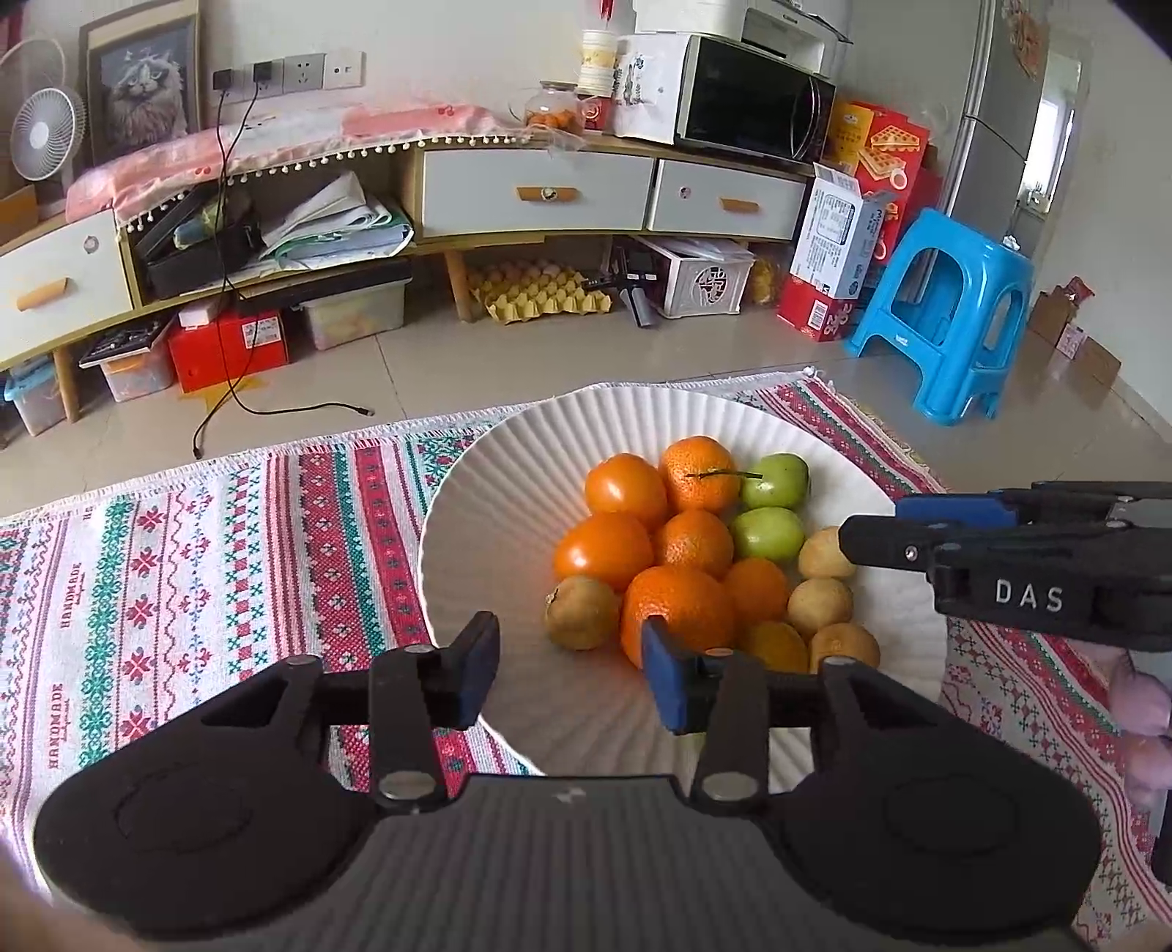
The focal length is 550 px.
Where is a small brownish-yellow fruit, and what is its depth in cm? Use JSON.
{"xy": [584, 606], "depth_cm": 18.1}
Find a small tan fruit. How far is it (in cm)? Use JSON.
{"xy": [844, 639], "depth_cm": 16.7}
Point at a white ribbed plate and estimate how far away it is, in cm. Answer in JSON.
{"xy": [579, 715], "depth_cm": 16.3}
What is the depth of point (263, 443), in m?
0.773
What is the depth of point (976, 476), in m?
0.953
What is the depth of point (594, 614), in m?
0.181
